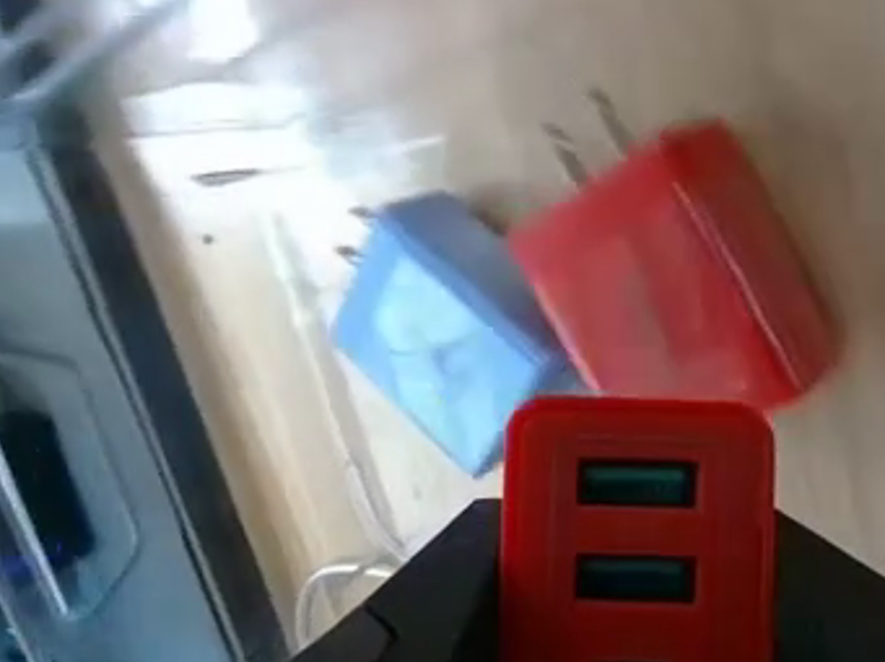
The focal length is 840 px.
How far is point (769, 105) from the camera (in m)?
0.163
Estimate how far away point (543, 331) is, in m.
0.184
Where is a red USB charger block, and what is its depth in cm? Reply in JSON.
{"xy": [642, 621], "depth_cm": 8.3}
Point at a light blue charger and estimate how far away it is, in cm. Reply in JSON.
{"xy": [445, 346], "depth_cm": 19.4}
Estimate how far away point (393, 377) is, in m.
0.209
